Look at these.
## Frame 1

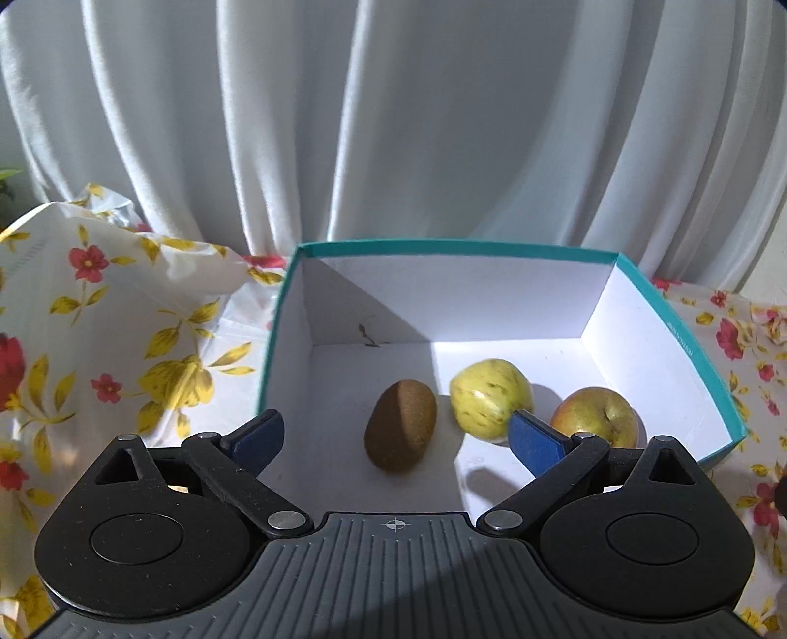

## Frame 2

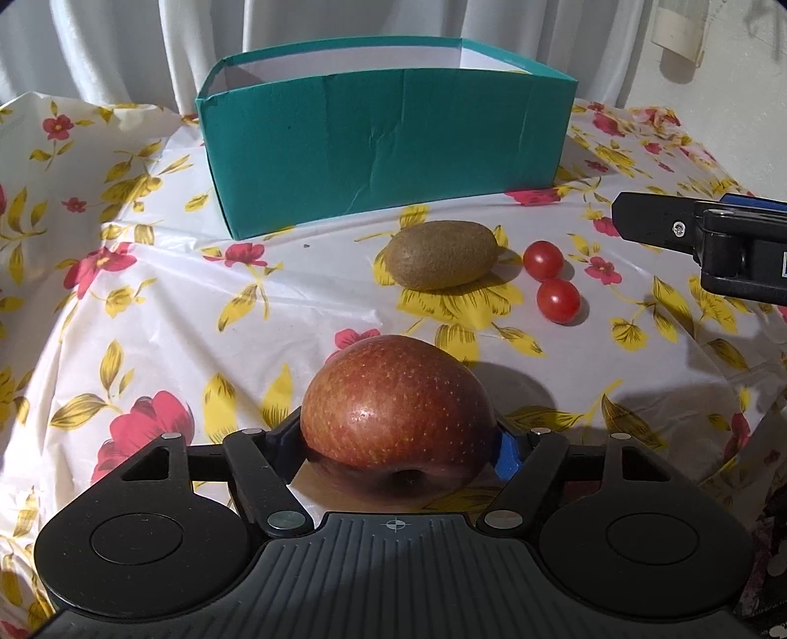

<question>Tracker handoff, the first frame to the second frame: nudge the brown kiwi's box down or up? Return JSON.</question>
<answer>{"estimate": "up"}</answer>
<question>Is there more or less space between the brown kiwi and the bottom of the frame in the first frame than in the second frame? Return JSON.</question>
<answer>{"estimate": "less"}</answer>
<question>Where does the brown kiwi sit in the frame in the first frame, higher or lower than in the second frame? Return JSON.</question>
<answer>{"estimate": "lower"}</answer>
